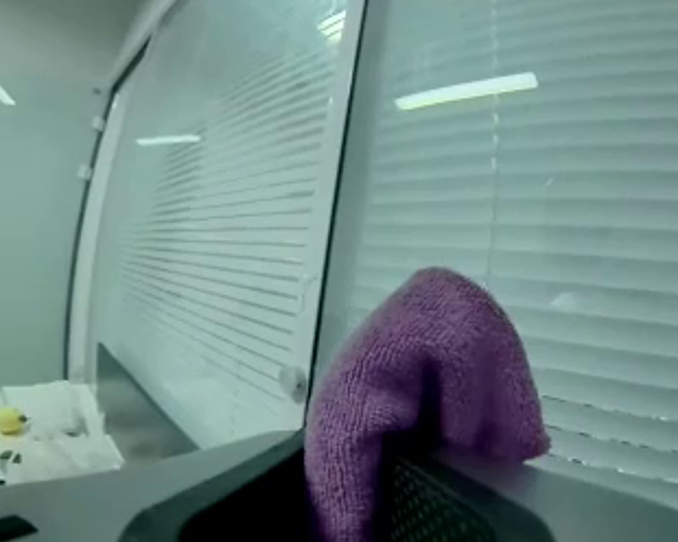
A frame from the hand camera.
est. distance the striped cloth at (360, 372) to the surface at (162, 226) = Not visible.
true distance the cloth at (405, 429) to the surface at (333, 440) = 20 mm.
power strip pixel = No power strip in this image.
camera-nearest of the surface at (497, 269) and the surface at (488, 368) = The surface at (488, 368).
